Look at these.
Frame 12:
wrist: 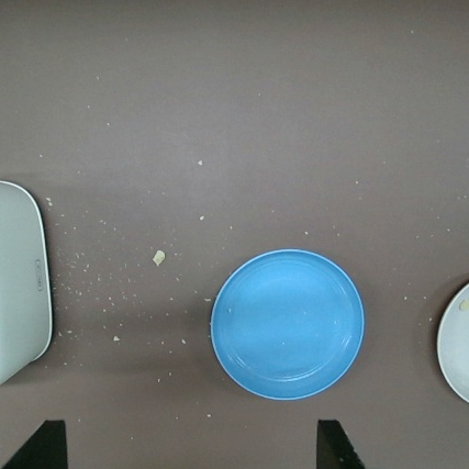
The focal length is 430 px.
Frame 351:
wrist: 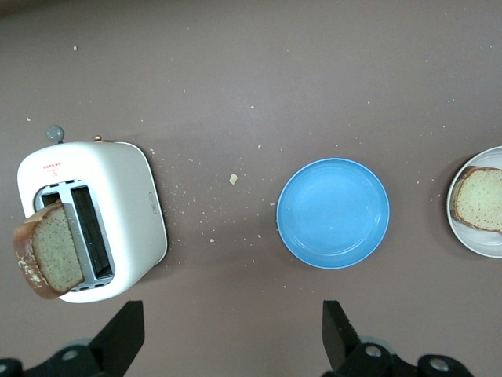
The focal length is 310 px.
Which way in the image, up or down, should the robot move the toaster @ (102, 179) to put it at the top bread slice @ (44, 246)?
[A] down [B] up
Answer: A
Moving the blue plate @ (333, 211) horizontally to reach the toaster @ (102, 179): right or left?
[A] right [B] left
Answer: B
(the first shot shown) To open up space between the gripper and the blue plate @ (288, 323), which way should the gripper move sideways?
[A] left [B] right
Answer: A
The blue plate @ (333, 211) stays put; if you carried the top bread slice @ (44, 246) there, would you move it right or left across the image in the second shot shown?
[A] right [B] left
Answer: A
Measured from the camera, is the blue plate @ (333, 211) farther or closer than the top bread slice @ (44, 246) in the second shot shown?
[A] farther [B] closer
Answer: A
